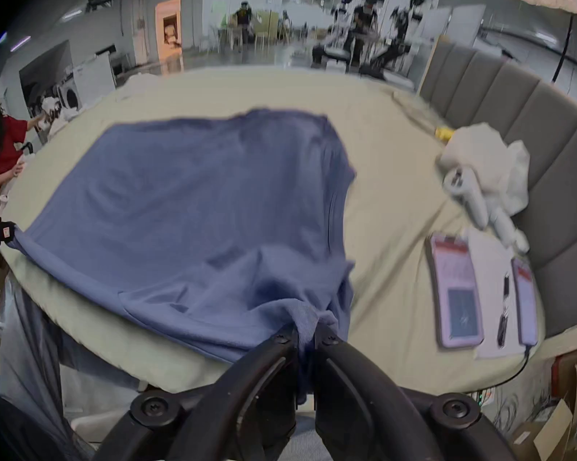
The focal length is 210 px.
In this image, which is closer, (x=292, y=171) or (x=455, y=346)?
(x=455, y=346)

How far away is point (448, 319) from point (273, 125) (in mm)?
410

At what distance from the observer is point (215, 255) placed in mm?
218

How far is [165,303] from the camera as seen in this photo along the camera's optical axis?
17.0cm

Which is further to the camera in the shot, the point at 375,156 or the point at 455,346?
the point at 375,156

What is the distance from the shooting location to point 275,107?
0.45 m

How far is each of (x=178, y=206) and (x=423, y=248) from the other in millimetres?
338

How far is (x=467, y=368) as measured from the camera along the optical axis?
142 mm

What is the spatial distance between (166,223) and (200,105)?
0.40 metres

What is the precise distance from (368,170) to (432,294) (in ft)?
0.73

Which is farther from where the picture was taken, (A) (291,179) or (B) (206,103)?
(B) (206,103)

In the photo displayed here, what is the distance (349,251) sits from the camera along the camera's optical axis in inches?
9.04

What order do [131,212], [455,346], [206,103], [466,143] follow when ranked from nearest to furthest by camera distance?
[455,346], [131,212], [466,143], [206,103]

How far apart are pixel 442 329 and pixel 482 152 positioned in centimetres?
37.4

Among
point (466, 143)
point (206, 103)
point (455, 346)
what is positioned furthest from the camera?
point (206, 103)

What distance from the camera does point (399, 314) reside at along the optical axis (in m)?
0.19

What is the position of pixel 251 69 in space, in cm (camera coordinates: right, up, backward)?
(-18.2, 71.9, -73.5)

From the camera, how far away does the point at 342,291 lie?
187 millimetres

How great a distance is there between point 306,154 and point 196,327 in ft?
0.88

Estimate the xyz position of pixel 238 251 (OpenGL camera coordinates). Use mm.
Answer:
(-55, -23, -222)

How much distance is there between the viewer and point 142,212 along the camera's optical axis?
0.25 m

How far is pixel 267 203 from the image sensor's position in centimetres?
26.4

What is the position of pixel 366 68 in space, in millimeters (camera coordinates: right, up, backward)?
(851, 1912, -1804)
